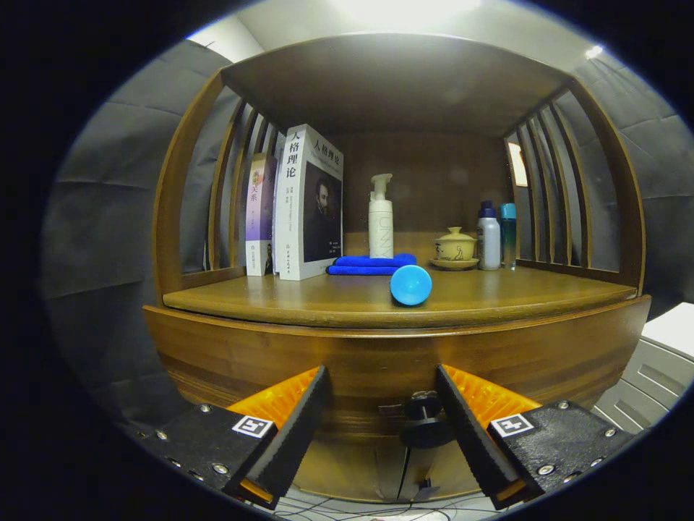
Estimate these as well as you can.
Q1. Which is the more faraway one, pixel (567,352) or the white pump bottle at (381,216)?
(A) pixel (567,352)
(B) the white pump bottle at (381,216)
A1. (B) the white pump bottle at (381,216)

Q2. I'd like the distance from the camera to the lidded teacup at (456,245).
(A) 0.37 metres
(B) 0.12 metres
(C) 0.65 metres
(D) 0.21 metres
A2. (A) 0.37 metres

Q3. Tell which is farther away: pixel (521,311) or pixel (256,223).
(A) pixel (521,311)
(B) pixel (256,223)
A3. (B) pixel (256,223)

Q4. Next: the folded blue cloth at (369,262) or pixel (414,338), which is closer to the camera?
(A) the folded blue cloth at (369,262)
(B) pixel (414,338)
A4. (B) pixel (414,338)

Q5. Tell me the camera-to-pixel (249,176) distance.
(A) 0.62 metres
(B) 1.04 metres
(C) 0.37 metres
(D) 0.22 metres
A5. (C) 0.37 metres

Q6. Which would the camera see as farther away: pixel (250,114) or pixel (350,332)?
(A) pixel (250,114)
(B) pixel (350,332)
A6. (A) pixel (250,114)

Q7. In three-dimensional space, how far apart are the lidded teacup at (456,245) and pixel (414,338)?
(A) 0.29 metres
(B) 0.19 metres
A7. (A) 0.29 metres

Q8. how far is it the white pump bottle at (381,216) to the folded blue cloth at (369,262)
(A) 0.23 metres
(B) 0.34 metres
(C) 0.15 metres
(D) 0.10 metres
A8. (D) 0.10 metres

